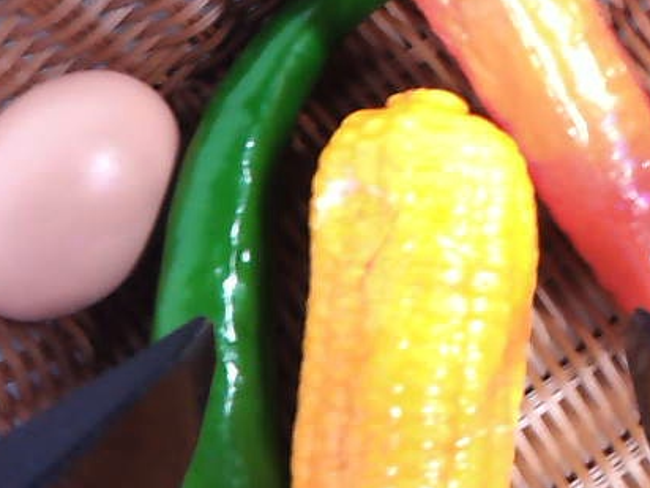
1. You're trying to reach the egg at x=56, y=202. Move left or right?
Easy: left.
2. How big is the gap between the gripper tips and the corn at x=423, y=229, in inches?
Roughly 0.8 in.
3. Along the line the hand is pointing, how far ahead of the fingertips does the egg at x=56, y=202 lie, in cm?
Approximately 3.8 cm.
